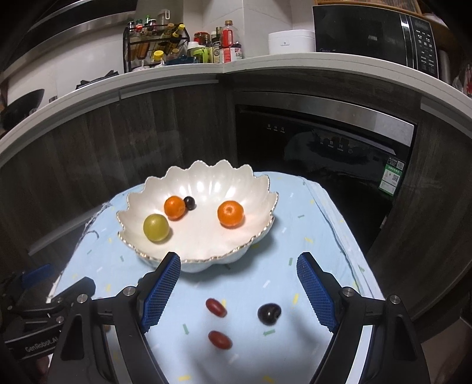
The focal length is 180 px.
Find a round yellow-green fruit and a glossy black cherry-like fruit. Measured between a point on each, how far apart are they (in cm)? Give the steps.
Round yellow-green fruit: pixel (156, 227), depth ≈ 27.9 cm
Glossy black cherry-like fruit: pixel (269, 314), depth ≈ 18.1 cm
Offset across the image ≈ 19.4 cm
Depth offset = 27.9 - 18.1 = 9.8 cm
Distance = √(offset across the image² + depth offset²) = √(19.4² + 9.8²) = 21.7 cm
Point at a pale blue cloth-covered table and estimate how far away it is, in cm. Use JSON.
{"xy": [310, 236], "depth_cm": 29.9}
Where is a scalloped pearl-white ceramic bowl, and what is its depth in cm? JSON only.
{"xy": [203, 260], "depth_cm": 20.2}
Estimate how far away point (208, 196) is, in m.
0.399
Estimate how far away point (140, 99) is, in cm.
43.4
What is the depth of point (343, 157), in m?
0.390
